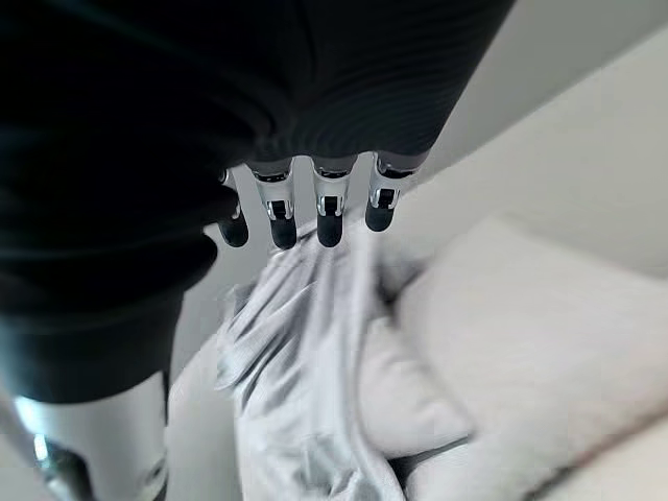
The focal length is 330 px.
far object the spot at pixel (277, 283) vs the spot at pixel (313, 97): the spot at pixel (277, 283)
lens-to-spot at pixel (423, 422) distance: 36.7 centimetres
distant one of the spot at pixel (445, 347), the spot at pixel (406, 124): the spot at pixel (445, 347)
